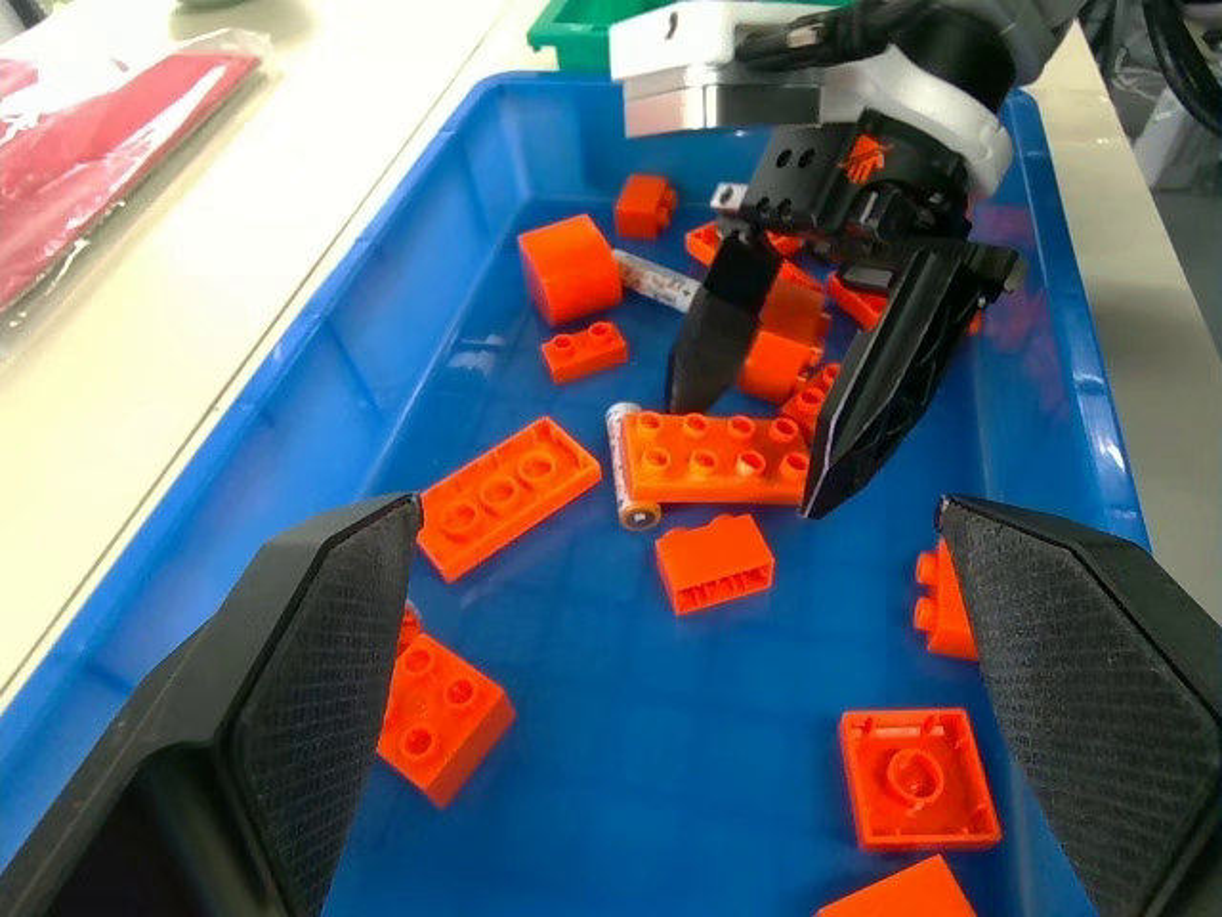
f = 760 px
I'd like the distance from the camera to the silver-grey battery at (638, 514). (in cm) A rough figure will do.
23 centimeters.
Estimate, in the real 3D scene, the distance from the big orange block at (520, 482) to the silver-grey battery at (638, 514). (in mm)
40 millimeters.
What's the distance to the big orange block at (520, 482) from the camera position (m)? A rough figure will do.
0.24 meters.
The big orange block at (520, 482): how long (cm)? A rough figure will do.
6 centimeters.
